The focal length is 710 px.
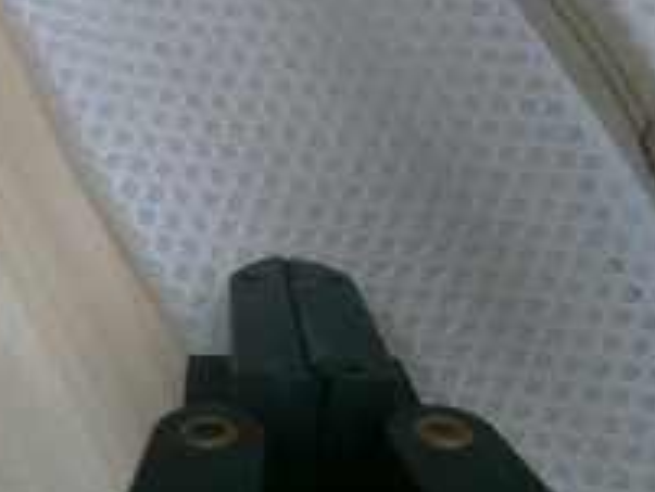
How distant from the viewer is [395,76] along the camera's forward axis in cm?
11.9

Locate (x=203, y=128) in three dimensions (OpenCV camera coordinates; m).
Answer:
(-0.020, -0.019, 0.114)

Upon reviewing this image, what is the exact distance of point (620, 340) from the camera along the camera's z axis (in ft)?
0.39

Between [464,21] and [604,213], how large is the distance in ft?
0.12

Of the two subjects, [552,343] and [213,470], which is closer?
[213,470]

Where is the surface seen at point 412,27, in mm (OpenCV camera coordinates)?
(13, -36, 120)

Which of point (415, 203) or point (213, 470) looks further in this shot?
point (415, 203)

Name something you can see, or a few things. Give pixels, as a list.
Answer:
- mesh bag (382, 99)

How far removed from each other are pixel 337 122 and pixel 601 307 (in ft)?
0.17

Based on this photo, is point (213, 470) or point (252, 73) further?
point (252, 73)

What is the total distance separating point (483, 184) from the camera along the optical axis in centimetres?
11.8

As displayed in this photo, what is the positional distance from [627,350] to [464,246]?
3.0 cm

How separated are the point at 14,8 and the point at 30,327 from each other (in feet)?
0.18

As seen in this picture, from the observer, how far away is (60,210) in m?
0.11

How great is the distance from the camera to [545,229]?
118 mm

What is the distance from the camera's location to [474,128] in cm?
11.9

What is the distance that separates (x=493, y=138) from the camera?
0.12 meters

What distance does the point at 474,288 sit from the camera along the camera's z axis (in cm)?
11.6
